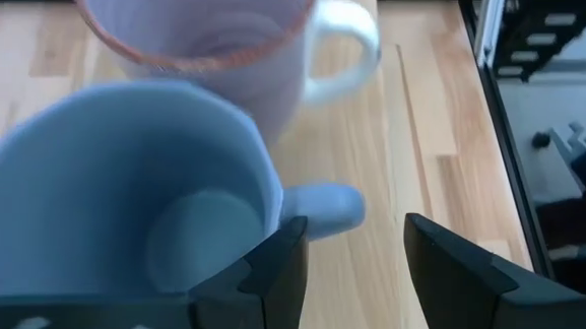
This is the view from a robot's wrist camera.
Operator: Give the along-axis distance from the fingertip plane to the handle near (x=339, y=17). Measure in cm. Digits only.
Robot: 5.0
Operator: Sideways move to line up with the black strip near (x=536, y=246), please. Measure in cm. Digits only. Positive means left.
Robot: -21.8
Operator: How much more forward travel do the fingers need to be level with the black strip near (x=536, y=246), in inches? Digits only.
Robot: 8.2
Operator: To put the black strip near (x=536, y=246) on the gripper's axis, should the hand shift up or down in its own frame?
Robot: down
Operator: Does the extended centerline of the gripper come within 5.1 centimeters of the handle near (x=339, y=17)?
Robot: Nope.
